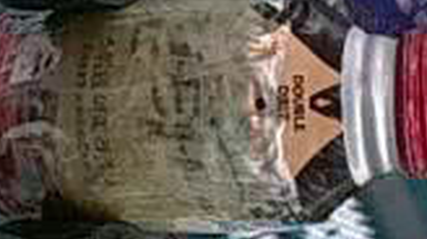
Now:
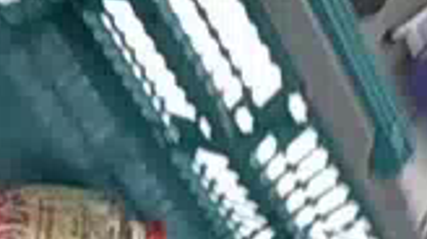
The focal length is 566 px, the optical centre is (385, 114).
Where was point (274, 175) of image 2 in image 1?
out of view
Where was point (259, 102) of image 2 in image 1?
out of view
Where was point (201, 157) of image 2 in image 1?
out of view
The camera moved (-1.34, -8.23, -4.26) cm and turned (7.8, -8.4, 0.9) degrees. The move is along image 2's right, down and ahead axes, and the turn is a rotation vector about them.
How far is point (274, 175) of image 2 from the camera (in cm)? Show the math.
Match in image 1: out of view, so can't triangulate
Estimated depth ≈ 37.7 cm
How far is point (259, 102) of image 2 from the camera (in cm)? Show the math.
Match in image 1: out of view, so can't triangulate
Estimated depth ≈ 34.2 cm
